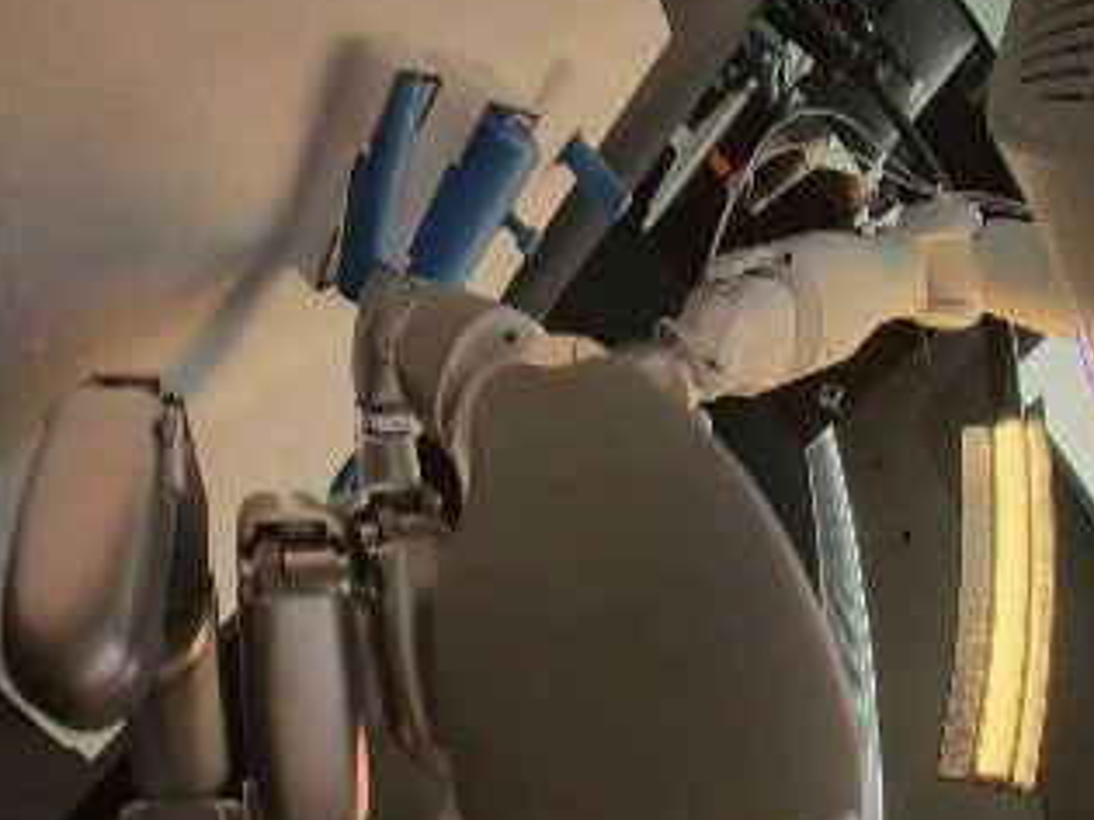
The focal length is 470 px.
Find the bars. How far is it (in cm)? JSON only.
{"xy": [442, 189], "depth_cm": 13.3}
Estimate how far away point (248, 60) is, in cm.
7.1
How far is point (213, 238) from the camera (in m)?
0.094
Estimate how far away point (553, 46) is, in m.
0.160
